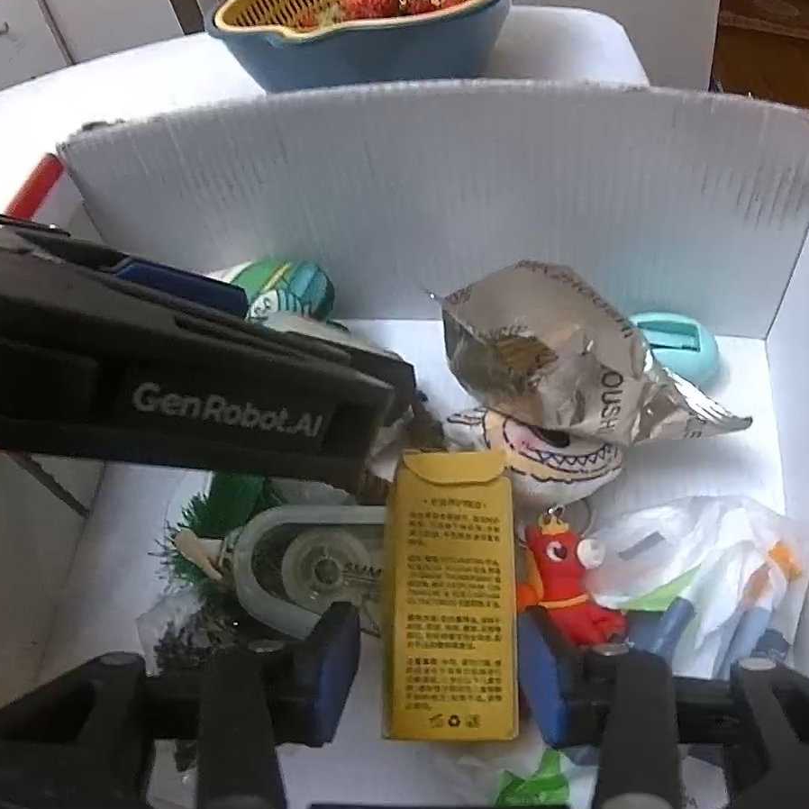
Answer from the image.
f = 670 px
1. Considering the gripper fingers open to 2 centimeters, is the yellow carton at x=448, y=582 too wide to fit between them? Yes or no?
yes
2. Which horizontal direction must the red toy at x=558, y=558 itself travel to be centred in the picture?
left
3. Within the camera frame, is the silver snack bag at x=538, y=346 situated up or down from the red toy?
up
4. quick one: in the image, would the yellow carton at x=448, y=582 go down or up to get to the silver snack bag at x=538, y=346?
up
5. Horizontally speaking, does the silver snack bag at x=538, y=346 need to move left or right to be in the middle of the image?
left
